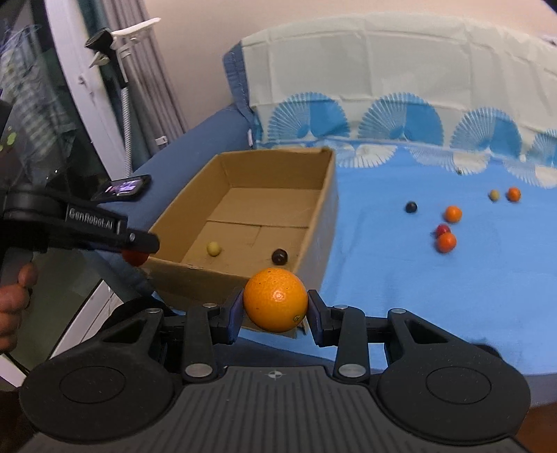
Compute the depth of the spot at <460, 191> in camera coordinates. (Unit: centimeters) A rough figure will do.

50 cm

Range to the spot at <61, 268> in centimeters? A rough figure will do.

106 cm

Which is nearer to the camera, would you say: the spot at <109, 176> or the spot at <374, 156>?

the spot at <374, 156>

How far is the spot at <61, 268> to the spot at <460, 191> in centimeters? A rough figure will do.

173 cm

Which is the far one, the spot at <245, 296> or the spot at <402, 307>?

the spot at <402, 307>

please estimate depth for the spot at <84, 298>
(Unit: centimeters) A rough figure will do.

100 cm

